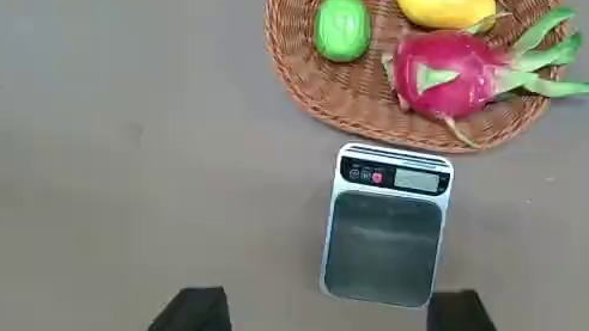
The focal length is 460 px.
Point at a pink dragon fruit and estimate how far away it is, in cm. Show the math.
Position in the image: (445, 74)
Edges: (400, 103), (574, 51)
Span in pixels = √((574 − 400)² + (103 − 51)²) = 182 px
Actual span ≈ 19.8 cm
Depth = focal length × actual span ÷ span in pixels = 460 × 19.8 ÷ 182 = 50.0 cm
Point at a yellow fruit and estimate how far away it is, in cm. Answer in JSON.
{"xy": [437, 0], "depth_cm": 51.7}
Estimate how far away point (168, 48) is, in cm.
60.0
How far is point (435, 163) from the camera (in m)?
0.586
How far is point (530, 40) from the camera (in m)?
0.504
